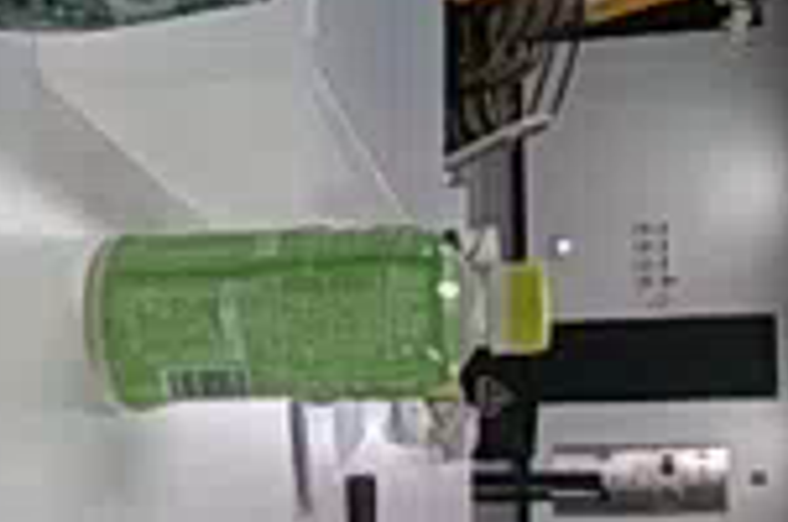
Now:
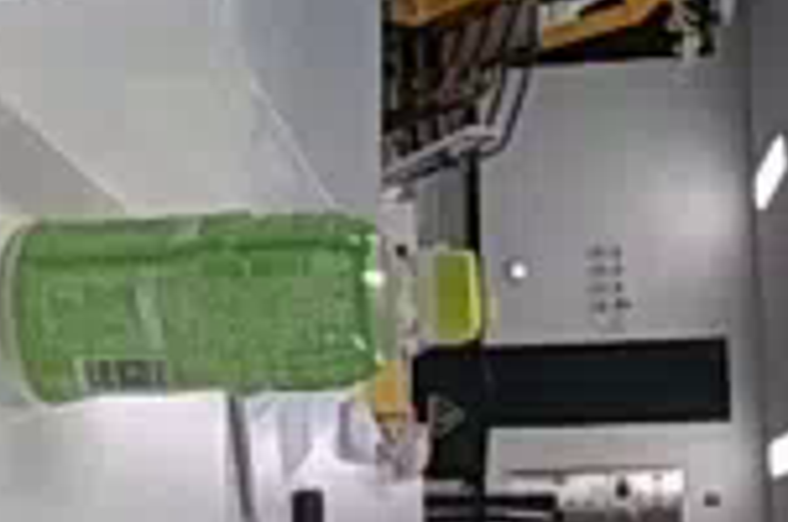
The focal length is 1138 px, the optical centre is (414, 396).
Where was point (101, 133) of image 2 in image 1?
[181, 148]
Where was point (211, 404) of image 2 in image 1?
[284, 404]
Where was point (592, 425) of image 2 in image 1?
[635, 402]
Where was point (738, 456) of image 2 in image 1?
[785, 434]
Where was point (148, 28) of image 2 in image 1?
[232, 53]
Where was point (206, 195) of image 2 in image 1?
[283, 209]
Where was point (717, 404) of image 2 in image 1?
[764, 382]
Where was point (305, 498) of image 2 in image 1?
[358, 483]
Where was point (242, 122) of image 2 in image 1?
[318, 138]
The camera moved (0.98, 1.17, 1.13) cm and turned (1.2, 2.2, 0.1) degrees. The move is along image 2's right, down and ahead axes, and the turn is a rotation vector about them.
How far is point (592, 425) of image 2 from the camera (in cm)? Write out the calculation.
Same point in image 1: (635, 402)
Lens distortion: small
Without the rotation = (635, 402) rotated by (-1.2, -2.2, -0.1) degrees = (590, 425)
Disparity in x = 590 - 592 = -2 px, too small to triangulate
Depth by eye ≈ 1031.7 cm
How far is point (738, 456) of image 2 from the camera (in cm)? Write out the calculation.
Same point in image 1: (785, 434)
Lens distortion: small
Without the rotation = (785, 434) rotated by (-1.2, -2.2, -0.1) degrees = (738, 457)
Disparity in y = 457 - 456 = 1 px, too small to triangulate
Depth by eye ≈ 1005.1 cm
